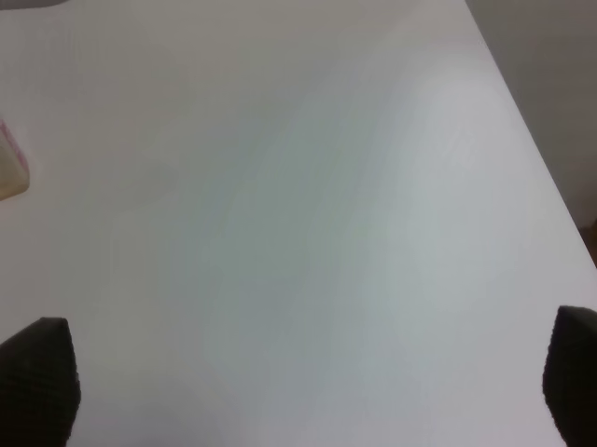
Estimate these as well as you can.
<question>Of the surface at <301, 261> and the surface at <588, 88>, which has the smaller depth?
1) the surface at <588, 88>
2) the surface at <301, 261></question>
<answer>2</answer>
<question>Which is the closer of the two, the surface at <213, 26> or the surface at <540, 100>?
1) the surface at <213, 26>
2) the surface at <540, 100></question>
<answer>1</answer>
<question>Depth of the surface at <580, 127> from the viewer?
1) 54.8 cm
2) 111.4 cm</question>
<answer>2</answer>
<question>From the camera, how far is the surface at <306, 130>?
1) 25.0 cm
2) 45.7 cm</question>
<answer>2</answer>
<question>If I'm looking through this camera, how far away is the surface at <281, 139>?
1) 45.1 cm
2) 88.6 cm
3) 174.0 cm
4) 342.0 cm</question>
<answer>1</answer>
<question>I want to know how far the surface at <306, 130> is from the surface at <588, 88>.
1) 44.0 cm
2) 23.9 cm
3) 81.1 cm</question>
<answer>3</answer>
